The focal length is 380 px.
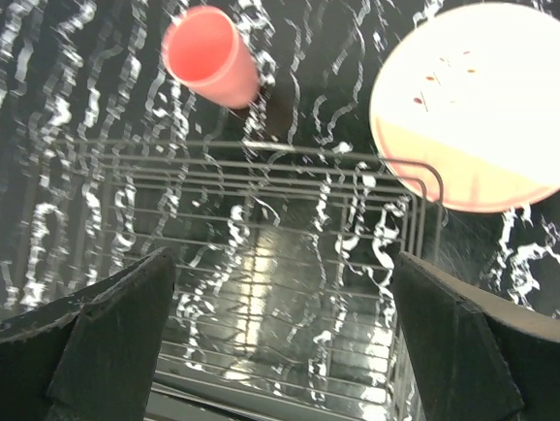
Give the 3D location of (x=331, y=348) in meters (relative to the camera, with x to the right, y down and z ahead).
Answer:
(0.057, 0.151, 0.414)

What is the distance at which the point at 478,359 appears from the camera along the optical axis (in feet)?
0.266

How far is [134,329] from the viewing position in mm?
112

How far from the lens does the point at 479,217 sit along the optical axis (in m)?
0.384

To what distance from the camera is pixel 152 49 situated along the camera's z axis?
20.01 inches

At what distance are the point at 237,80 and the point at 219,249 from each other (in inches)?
7.68

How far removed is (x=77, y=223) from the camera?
1.701 ft

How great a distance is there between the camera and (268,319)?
1.430ft

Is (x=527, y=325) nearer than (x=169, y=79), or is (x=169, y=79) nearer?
(x=527, y=325)

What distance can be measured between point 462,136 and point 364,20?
0.176m

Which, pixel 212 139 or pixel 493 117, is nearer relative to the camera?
pixel 493 117

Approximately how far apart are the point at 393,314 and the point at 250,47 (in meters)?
0.357

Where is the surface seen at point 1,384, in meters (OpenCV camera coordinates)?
(-0.045, 0.028, 0.062)

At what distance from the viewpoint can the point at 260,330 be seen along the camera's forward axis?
43.7cm

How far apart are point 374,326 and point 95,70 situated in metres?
0.498

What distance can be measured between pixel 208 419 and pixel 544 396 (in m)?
0.460

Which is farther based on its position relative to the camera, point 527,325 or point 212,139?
point 212,139

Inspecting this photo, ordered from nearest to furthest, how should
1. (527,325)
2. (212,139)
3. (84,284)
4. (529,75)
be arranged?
(527,325)
(529,75)
(212,139)
(84,284)

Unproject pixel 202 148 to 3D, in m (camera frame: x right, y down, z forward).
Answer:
(-0.096, -0.077, 0.476)

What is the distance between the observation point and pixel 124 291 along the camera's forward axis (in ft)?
0.346

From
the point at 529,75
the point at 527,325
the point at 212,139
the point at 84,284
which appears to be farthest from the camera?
the point at 84,284

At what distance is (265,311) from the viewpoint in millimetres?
437

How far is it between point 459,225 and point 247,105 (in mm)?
277
